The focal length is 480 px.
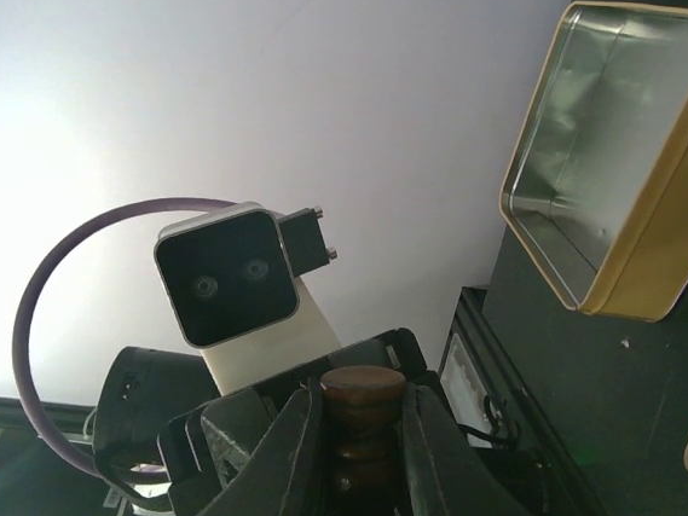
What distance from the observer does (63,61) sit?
0.550m

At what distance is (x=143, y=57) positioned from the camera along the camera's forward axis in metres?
0.551

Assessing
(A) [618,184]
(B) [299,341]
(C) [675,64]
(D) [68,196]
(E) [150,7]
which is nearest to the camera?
(B) [299,341]

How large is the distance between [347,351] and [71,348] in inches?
26.56

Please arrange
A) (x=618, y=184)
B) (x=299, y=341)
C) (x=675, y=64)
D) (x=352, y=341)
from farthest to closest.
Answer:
1. (x=352, y=341)
2. (x=618, y=184)
3. (x=675, y=64)
4. (x=299, y=341)

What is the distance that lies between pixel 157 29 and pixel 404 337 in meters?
0.519

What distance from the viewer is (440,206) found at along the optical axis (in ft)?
2.053

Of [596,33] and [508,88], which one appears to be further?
[508,88]

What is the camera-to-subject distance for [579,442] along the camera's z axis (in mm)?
370

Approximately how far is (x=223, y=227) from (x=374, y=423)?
95mm

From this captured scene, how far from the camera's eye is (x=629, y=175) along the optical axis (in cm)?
35.2

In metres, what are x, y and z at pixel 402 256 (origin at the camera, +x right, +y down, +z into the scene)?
(0.080, -0.002, 0.652)

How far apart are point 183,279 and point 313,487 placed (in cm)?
10.6

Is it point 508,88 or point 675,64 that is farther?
point 508,88

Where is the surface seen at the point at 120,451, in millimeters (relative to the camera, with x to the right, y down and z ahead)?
(-106, 92, 225)

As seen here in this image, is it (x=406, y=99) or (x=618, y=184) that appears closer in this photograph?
(x=618, y=184)

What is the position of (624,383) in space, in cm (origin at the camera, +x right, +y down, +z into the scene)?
(19.7, 8.8, 32.8)

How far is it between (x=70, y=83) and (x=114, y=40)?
3.01 inches

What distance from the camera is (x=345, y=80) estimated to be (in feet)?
1.852

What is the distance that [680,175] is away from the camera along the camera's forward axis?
0.814 ft

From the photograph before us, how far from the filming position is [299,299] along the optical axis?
0.174 meters

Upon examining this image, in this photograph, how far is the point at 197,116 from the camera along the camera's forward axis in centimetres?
57.7

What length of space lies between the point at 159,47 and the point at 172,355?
44.0 centimetres
